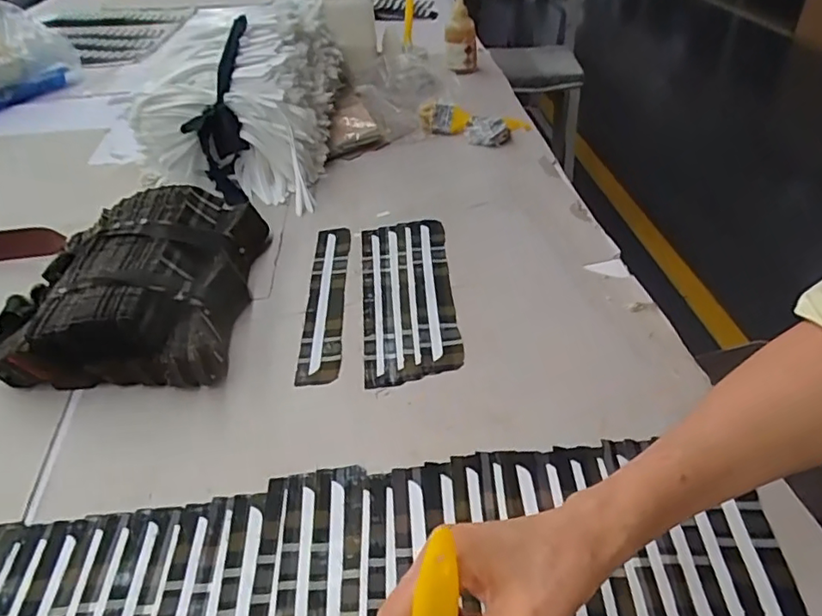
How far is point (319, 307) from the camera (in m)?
0.631
